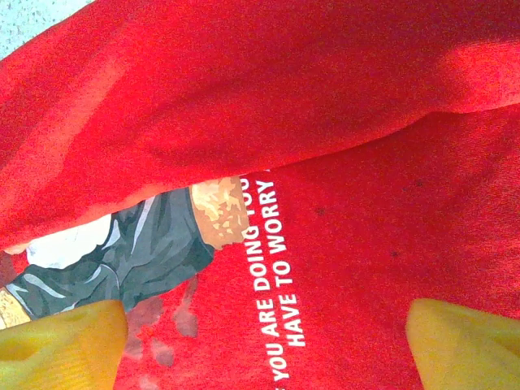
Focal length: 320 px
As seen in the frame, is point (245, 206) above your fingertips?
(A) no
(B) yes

(B)

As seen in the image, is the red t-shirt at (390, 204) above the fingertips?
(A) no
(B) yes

(B)

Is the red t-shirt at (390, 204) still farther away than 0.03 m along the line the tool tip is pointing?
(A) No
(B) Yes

(B)

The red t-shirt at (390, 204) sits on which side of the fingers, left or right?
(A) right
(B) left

(A)

